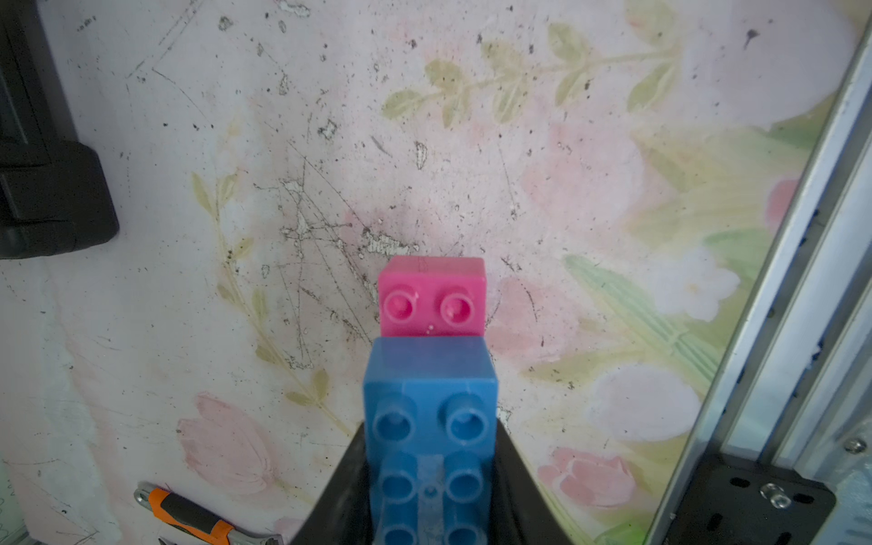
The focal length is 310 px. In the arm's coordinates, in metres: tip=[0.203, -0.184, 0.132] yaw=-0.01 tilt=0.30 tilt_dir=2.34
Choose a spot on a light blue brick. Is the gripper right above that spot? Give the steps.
Light blue brick: at (431, 377)
Where the gripper would land: (430, 438)
Gap right in the image ≈ 0.004 m
Gap up in the image ≈ 0.031 m
Image right, in the arm's axes = (cos(yaw), sin(yaw)) = (cos(-0.01), sin(-0.01)) = (1.000, -0.010)
Image up, in the arm's axes = (-sin(yaw), cos(yaw)) = (0.010, 1.000)
Move = gap right × image right + gap up × image up = 0.004 × (1.000, -0.010) + 0.031 × (0.010, 1.000) = (0.004, 0.031) m
Goal = tip + move = (0.203, -0.184) + (0.004, 0.031) = (0.207, -0.153) m
Length of the move = √(0.004² + 0.031²) = 0.031 m
Lined up (within 0.02 m)? 0.031 ≥ 0.02, so no
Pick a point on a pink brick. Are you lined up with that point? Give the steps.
Pink brick: at (431, 290)
Where the gripper would land: (430, 438)
Gap right in the image ≈ 0.000 m
Gap up in the image ≈ 0.045 m
Image right, in the arm's axes = (cos(yaw), sin(yaw)) = (cos(-0.01), sin(-0.01)) = (1.000, -0.010)
Image up, in the arm's axes = (-sin(yaw), cos(yaw)) = (0.010, 1.000)
Move = gap right × image right + gap up × image up = 0.000 × (1.000, -0.010) + 0.045 × (0.010, 1.000) = (0.000, 0.045) m
Goal = tip + move = (0.203, -0.184) + (0.000, 0.045) = (0.203, -0.139) m
Length of the move = √(0.000² + 0.045²) = 0.045 m
Lined up (within 0.02 m)? 0.045 ≥ 0.02, so no
